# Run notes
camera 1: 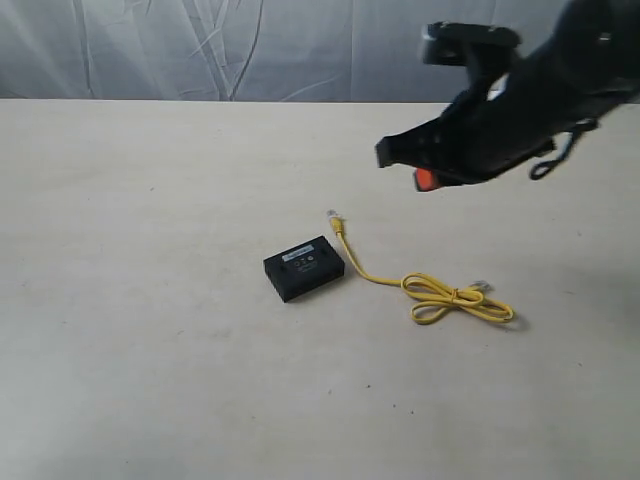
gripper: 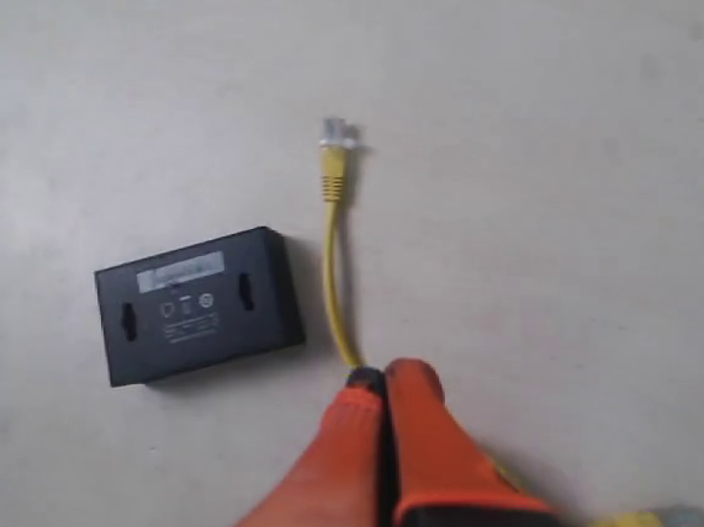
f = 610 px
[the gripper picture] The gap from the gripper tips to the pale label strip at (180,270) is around 6.9 in.
